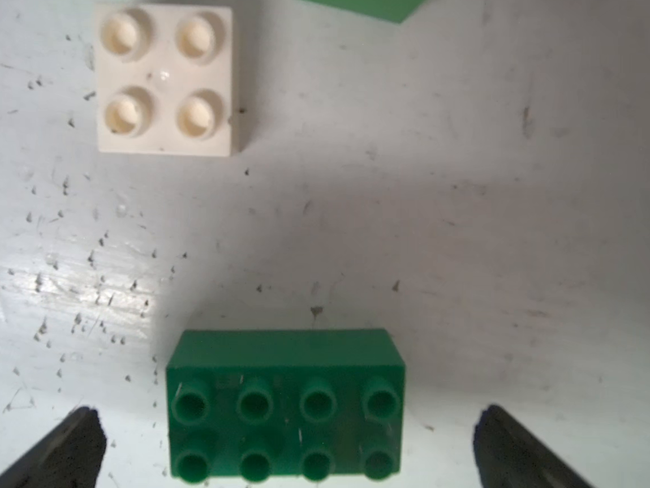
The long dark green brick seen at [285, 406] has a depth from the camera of 0.104 meters.
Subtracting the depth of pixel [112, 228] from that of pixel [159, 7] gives -0.028 meters.
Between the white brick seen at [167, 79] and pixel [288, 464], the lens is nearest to the white brick seen at [167, 79].
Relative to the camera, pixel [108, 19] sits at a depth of 0.075 meters.
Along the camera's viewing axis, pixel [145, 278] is 0.112 meters out.
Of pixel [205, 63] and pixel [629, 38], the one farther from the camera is pixel [629, 38].
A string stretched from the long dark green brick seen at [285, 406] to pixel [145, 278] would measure 0.054 meters.
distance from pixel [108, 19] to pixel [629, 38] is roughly 0.138 meters
